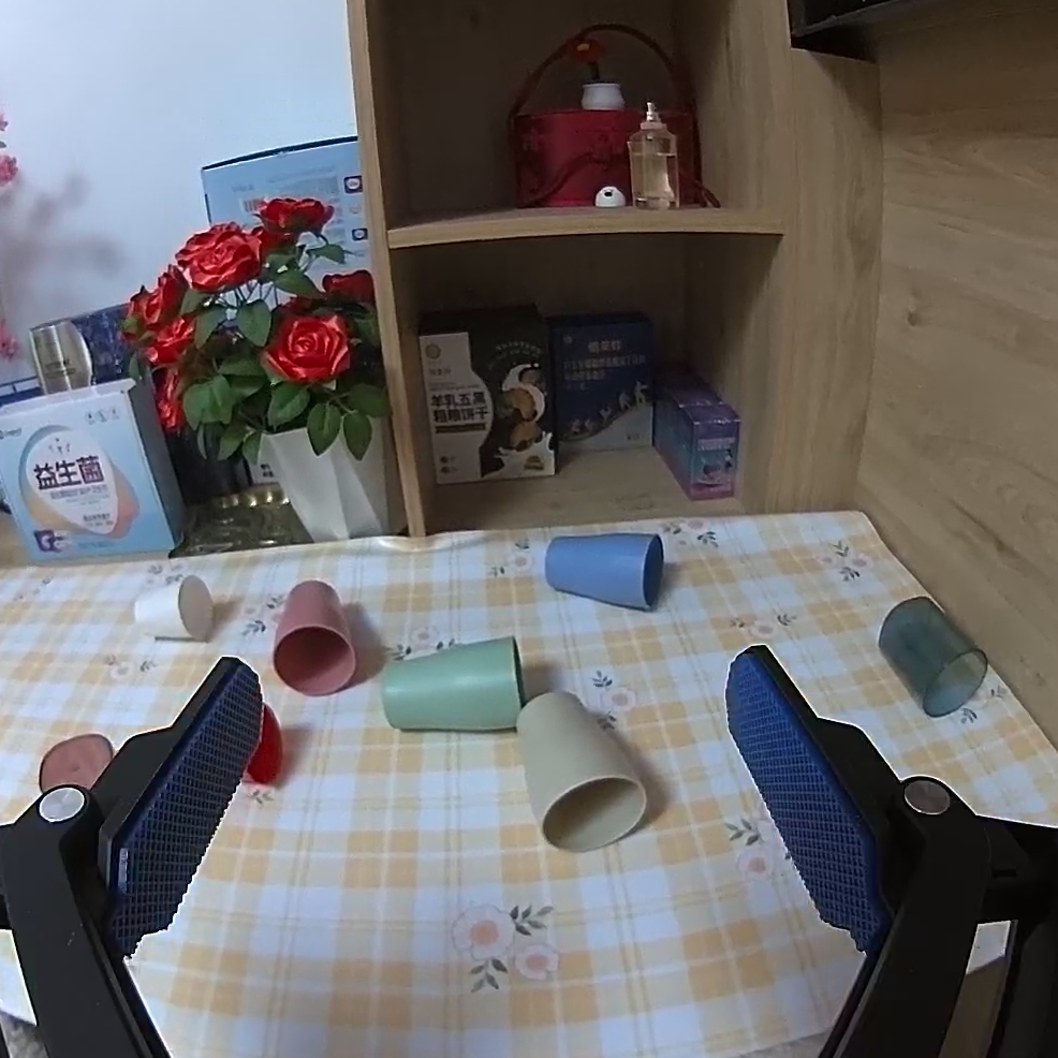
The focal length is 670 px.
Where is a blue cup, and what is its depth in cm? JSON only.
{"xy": [615, 568], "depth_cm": 60.3}
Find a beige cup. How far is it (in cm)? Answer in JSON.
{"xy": [608, 805], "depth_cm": 40.6}
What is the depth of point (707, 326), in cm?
88.7
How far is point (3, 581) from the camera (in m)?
0.74
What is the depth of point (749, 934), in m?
0.32
